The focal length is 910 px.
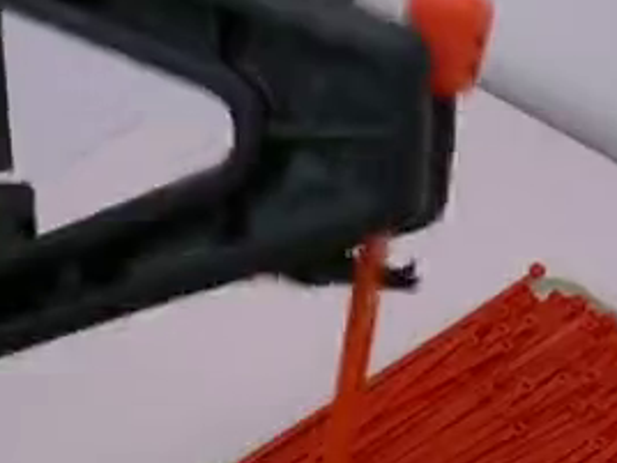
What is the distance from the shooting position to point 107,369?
633 millimetres

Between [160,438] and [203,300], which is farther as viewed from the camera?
[203,300]

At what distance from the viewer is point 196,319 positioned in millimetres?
655

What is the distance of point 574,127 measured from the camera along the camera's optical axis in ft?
2.493

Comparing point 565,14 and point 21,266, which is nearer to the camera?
point 21,266

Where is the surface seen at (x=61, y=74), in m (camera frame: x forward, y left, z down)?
(0.795, 0.216, -0.135)

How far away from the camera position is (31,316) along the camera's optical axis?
2.87 inches

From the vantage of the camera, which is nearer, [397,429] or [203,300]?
[397,429]

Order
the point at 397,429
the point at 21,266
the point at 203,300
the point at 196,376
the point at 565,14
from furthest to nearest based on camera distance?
the point at 565,14
the point at 203,300
the point at 196,376
the point at 397,429
the point at 21,266

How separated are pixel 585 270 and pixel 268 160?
1.936ft

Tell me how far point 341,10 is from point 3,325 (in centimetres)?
3.7

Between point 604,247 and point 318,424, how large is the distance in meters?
0.239

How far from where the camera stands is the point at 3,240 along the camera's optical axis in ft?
0.363

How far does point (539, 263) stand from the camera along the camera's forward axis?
61.8 cm

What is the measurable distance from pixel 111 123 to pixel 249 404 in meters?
0.363

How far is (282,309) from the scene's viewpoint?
2.128 feet

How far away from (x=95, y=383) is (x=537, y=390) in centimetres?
29.9

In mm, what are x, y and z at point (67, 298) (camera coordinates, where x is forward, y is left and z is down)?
(72, 20, 5)

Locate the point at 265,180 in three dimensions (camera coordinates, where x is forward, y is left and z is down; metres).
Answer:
(0.068, 0.003, -0.004)

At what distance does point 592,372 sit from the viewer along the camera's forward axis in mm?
548

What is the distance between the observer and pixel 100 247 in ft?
0.234

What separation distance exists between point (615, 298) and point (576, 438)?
0.406 feet

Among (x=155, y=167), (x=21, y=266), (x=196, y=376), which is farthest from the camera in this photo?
(x=155, y=167)
